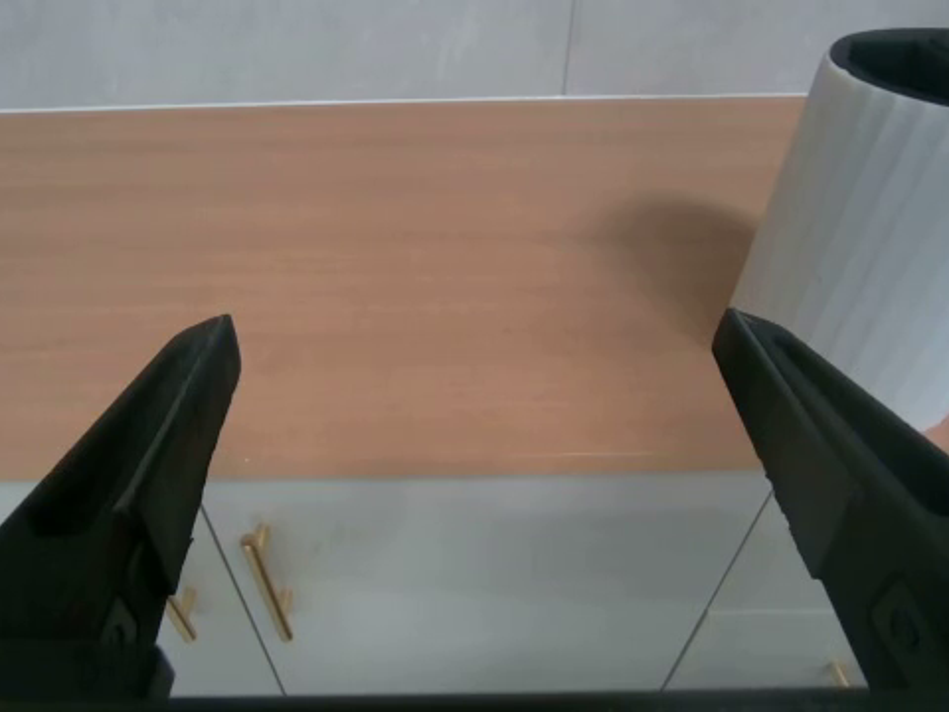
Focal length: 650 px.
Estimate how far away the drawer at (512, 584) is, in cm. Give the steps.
Real size ≈ 39.4 cm
Opposite edges: (241, 590), (718, 580)
Apparent size = sqrt((718 - 241)^2 + (590 - 580)^2) = 477 px
Depth = focal length * real size / apparent size = 650 * 39.4 / 477 = 53.7 cm
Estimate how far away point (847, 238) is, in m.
0.354
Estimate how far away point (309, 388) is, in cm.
43.9
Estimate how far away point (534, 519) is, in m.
0.460
